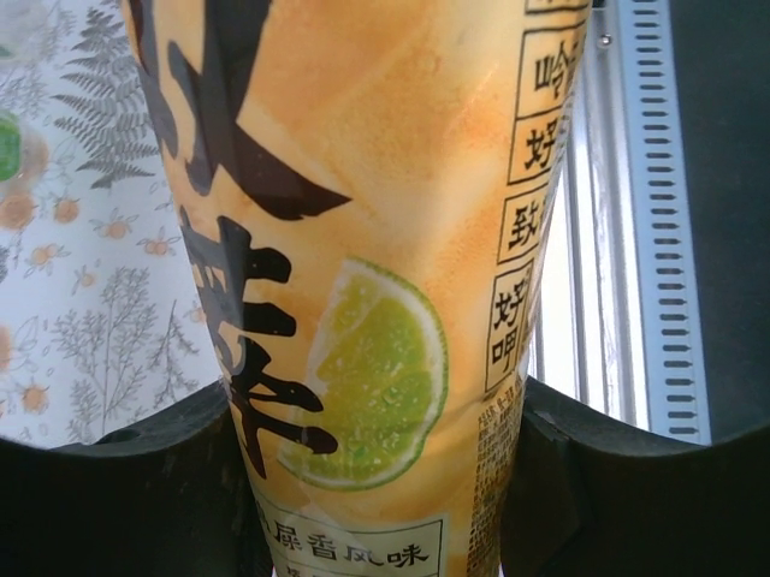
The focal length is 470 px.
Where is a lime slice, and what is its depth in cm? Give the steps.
Position in the image: (378, 351)
Endpoints: (308, 363), (442, 404)
Span in the image = sqrt((442 - 308)^2 + (404 - 363)^2) = 140 px
Physical span: about 2.1 cm
Depth = focal length * physical span / span in the image = 470 * 2.1 / 140 = 7.0 cm
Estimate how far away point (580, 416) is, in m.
0.088
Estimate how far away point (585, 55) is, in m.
0.364
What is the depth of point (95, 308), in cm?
34.1
